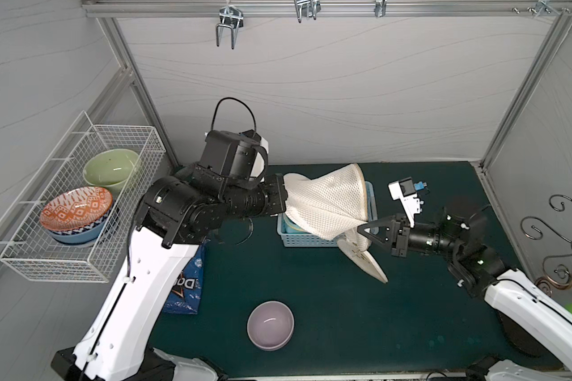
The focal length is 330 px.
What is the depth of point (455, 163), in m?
1.24
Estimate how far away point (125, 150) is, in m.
0.74
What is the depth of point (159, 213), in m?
0.38
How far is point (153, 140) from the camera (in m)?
0.77
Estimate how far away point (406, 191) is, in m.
0.62
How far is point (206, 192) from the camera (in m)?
0.43
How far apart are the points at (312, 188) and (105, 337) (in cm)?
40.7
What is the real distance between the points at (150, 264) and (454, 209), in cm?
46.9
